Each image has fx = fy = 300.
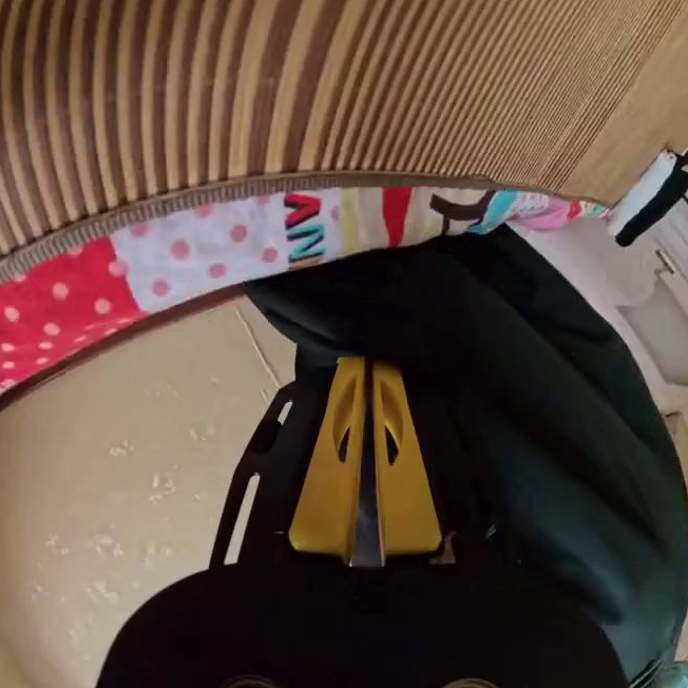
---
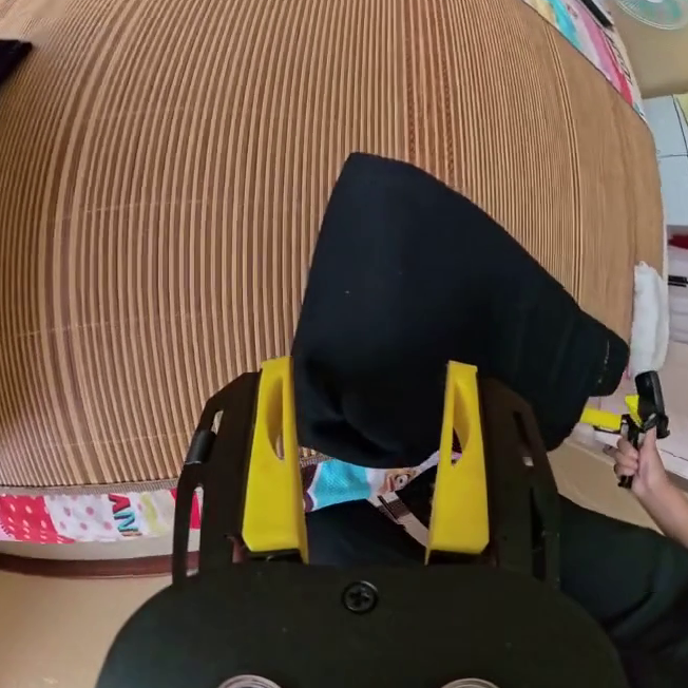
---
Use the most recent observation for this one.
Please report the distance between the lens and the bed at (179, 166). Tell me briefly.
I'd say 194 mm.
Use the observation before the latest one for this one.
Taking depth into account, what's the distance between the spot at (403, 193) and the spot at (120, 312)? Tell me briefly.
Around 106 mm.
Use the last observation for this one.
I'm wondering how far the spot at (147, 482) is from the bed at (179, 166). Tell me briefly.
That's roughly 262 mm.
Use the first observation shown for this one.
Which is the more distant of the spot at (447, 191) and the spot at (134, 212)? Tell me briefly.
Farther: the spot at (447, 191)
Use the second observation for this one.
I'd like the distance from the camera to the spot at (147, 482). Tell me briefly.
Roughly 213 mm from the viewpoint.
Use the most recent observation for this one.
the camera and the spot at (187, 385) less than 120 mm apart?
Nope.
